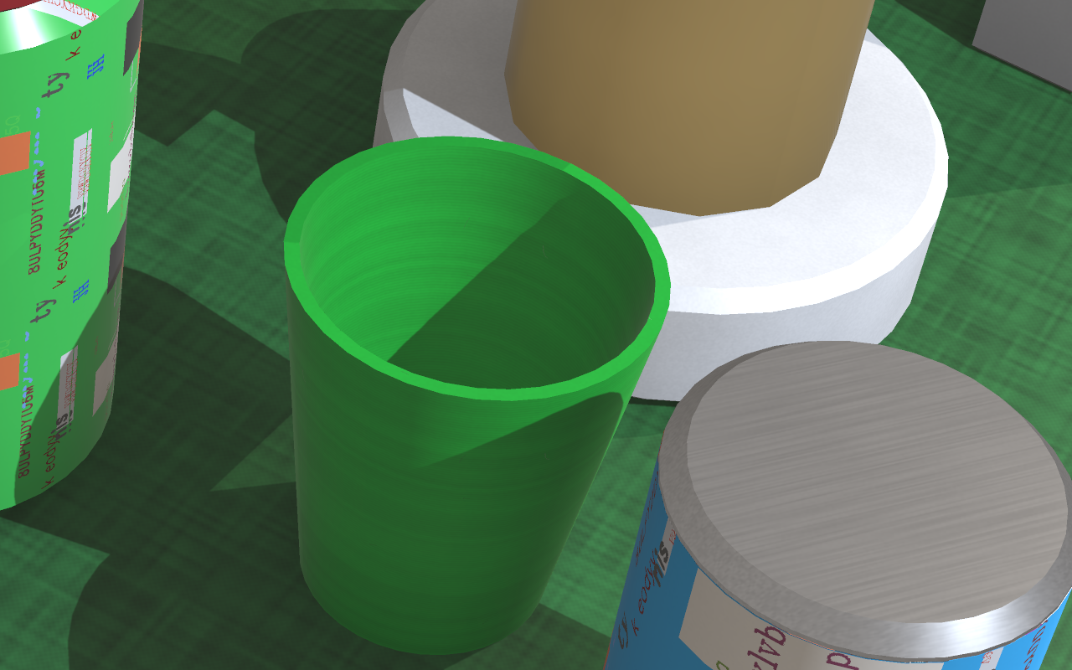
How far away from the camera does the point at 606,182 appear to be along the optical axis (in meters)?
0.670

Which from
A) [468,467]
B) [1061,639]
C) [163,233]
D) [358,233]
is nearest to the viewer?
[468,467]

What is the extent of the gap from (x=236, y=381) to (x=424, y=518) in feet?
0.324

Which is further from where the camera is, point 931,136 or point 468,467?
point 931,136

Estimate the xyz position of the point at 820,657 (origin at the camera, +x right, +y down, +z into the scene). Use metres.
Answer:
(0.046, 0.052, 0.490)

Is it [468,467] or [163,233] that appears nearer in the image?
[468,467]

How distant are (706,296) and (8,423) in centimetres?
15.4

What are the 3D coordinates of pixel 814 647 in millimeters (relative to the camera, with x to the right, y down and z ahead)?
(45, 51, 489)

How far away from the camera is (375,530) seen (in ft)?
1.918

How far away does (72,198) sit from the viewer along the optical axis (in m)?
0.570

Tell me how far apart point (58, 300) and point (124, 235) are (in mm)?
27

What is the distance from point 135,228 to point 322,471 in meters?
0.130

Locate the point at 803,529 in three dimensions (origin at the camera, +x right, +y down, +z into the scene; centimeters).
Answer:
(4.4, 3.2, 50.0)

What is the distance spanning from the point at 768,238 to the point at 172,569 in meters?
0.153

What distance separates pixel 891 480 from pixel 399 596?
12.6 centimetres

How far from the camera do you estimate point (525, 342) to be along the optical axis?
2.039 ft

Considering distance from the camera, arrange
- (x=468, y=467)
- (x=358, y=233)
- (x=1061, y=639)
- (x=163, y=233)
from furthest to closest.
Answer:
(x=163, y=233) > (x=1061, y=639) > (x=358, y=233) > (x=468, y=467)

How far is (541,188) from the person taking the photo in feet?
1.974

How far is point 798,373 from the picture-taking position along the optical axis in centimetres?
52.7

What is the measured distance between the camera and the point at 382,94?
0.695 meters

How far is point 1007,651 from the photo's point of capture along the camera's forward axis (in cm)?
49.6

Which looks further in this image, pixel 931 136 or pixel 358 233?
pixel 931 136

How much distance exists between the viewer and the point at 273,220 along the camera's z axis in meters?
0.701
